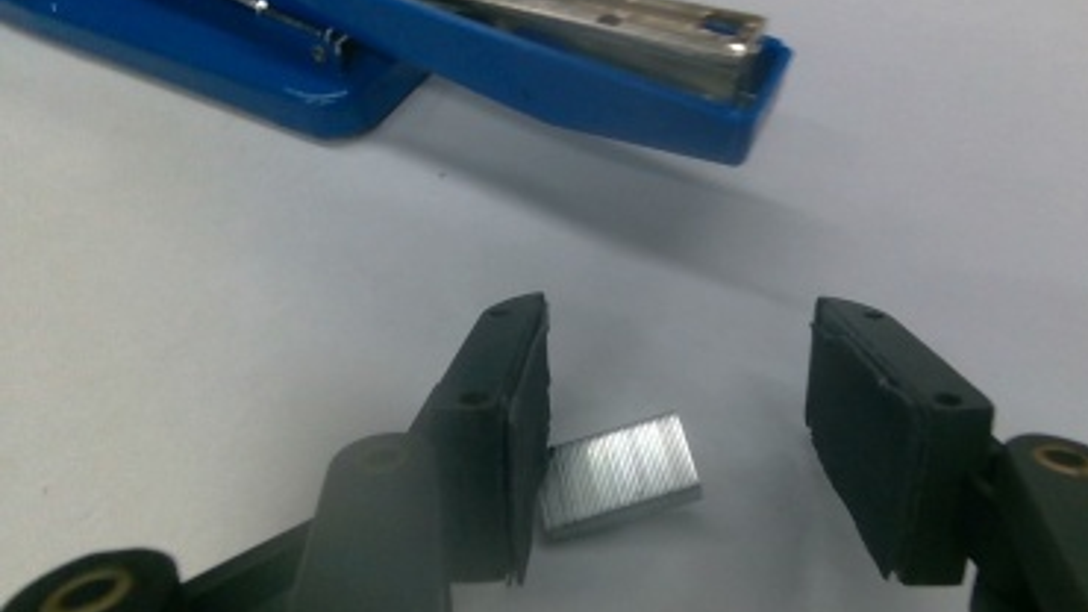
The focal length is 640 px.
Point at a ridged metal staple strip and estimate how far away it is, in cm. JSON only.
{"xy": [618, 475], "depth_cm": 10.1}
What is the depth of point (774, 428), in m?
0.11
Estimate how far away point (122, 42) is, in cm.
14.3
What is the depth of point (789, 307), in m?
0.13
